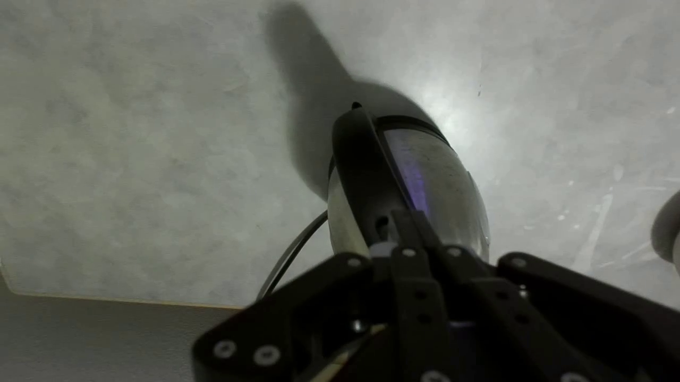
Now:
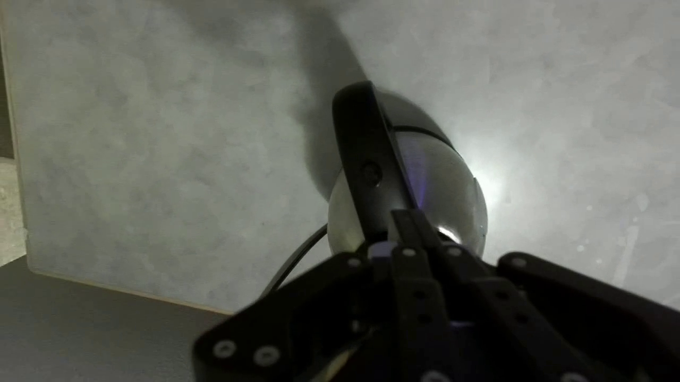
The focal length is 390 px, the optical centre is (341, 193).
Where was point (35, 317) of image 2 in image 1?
[30, 335]
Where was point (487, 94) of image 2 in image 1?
[478, 84]
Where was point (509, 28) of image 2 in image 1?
[501, 15]
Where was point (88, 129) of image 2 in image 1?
[47, 149]
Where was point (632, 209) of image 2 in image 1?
[608, 180]
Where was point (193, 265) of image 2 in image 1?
[189, 269]
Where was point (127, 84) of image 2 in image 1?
[83, 98]
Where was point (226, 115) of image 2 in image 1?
[204, 124]
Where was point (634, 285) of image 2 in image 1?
[605, 243]
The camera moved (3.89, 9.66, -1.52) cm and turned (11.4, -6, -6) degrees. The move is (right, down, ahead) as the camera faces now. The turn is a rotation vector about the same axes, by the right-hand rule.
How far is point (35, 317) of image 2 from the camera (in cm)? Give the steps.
In image 1: (30, 335)
Lens distortion: small
Without the rotation = (30, 335) rotated by (-11.4, 6, 6) degrees = (52, 382)
Shift in y = 382 - 317 = 65 px
Pixels from centre = 382 - 193 = 189 px
Depth = (focal length * move down - pixels from centre * move ahead) / shift = (390 * 9.66 - 189 * (-1.52)) / 65 = (3767.4 - (-287.28)) / 65 = 4054.68 / 65 = 62.4 cm
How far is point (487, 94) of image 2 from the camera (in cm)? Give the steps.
In image 1: (478, 84)
Lens distortion: small
Without the rotation = (478, 84) rotated by (-11.4, 6, 6) degrees = (527, 178)
Shift in y = 178 - 94 = 84 px
Pixels from centre = 178 - 193 = -15 px
Depth = (focal length * move down - pixels from centre * move ahead) / shift = (390 * 9.66 - (-15) * (-1.52)) / 84 = (3767.4 - 22.8) / 84 = 3744.6 / 84 = 44.6 cm
